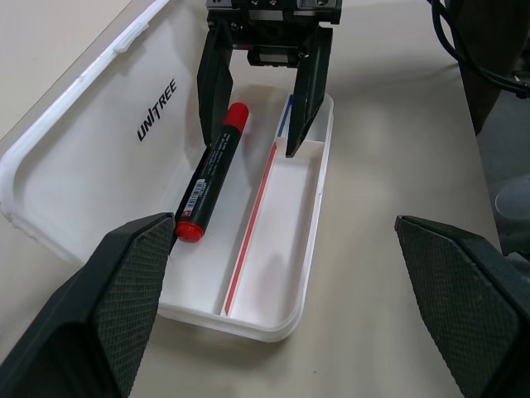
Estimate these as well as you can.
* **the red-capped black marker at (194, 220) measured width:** 1.6 centimeters
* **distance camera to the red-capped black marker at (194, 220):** 19.3 centimeters
